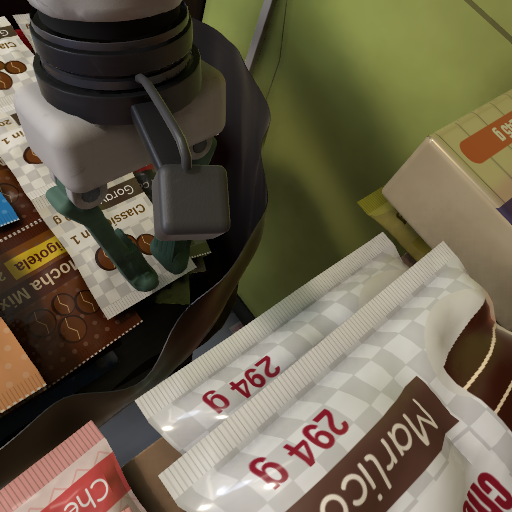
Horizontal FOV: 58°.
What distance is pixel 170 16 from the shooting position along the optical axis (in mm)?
175

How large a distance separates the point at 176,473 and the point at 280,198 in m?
0.547

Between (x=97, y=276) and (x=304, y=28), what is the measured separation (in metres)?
0.360

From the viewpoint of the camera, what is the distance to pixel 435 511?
15.2cm

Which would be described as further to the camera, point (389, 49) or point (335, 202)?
point (335, 202)

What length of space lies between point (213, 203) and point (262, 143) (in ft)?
0.597

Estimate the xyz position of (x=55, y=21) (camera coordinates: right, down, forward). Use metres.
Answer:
(-0.072, -0.084, 0.164)

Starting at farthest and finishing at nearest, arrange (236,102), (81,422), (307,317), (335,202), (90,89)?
(335,202)
(236,102)
(81,422)
(307,317)
(90,89)

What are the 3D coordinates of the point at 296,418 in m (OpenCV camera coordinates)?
(0.015, 0.060, 0.168)

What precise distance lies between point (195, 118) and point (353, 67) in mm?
320

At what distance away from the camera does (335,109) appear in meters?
0.521

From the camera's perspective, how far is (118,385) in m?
0.412

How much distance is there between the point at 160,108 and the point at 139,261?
0.133 metres

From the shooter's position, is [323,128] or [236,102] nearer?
[236,102]

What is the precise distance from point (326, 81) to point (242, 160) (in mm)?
170

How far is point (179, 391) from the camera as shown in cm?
22.1

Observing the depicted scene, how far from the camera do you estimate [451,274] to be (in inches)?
9.01

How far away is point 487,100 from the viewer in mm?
389

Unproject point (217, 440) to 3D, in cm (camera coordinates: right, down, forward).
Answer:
(-1.4, 6.7, 16.7)

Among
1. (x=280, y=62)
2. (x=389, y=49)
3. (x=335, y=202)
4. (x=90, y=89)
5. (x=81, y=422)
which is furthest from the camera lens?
(x=335, y=202)

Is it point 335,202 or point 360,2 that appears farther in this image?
point 335,202

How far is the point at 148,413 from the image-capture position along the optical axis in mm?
212

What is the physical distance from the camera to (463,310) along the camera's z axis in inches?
8.14
